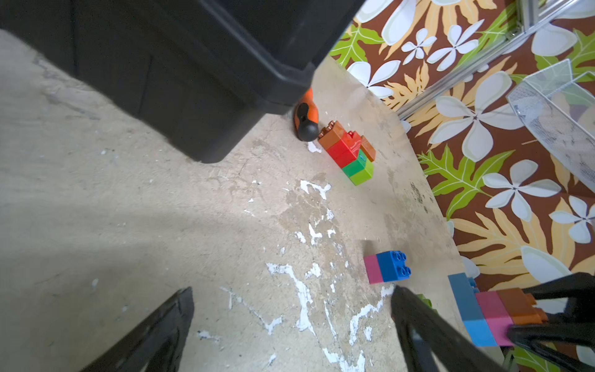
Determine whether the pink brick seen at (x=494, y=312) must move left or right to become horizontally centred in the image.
Left
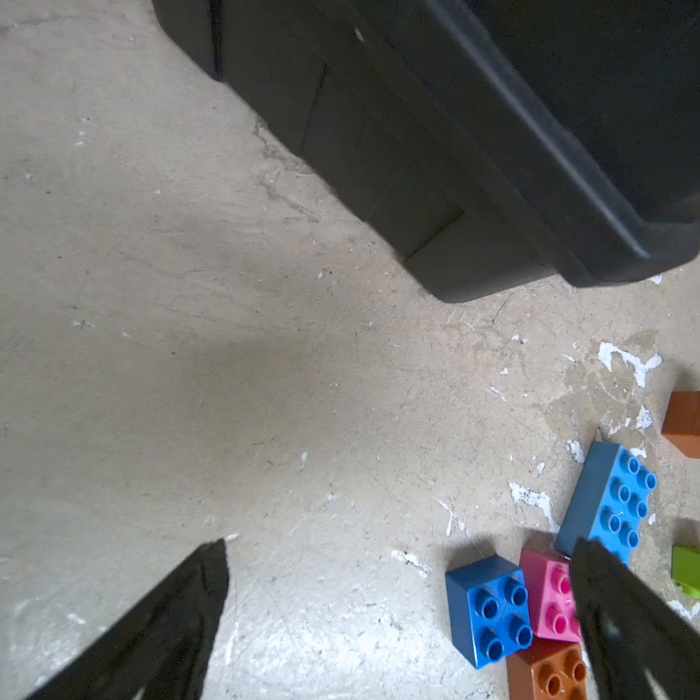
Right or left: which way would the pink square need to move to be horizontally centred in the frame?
Left
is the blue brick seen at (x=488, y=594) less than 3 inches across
Yes
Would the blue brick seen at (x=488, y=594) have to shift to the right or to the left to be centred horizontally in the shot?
Left
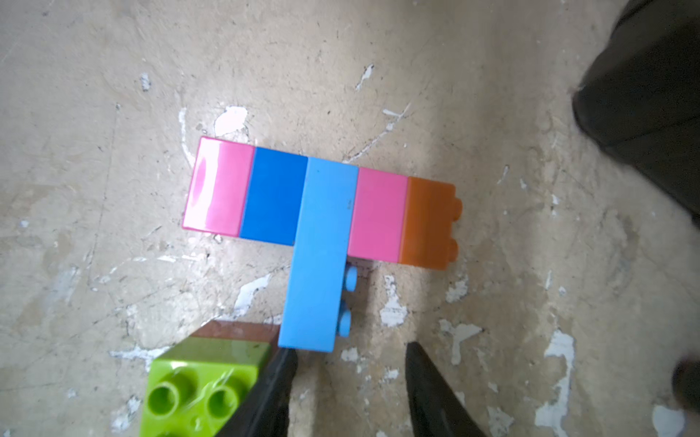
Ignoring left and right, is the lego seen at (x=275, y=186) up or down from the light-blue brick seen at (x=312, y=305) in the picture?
Up
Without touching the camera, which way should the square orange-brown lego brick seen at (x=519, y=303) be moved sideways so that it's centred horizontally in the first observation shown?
Left
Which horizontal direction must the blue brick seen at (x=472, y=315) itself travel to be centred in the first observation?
Left
